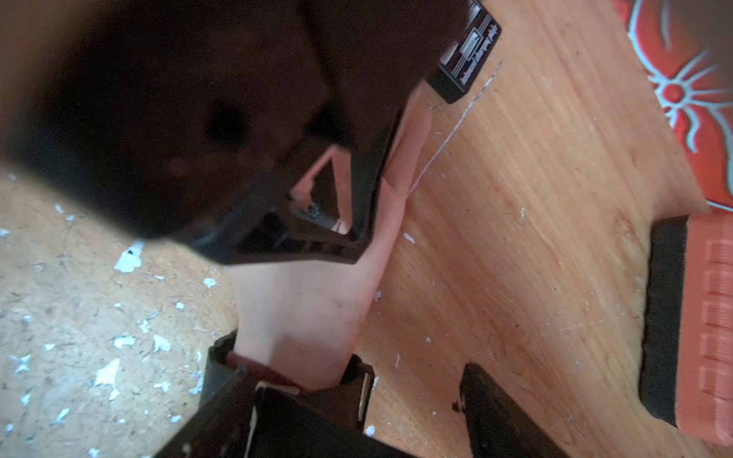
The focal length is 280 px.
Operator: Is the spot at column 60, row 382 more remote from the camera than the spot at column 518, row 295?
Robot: Nope.
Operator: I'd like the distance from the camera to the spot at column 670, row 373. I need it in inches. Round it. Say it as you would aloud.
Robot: Eleven inches.
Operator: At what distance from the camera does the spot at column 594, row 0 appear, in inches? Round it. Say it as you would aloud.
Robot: Twelve inches.
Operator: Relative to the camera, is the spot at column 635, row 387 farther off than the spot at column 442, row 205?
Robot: Yep.
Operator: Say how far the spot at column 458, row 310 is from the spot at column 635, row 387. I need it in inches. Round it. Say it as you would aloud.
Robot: Nine inches.
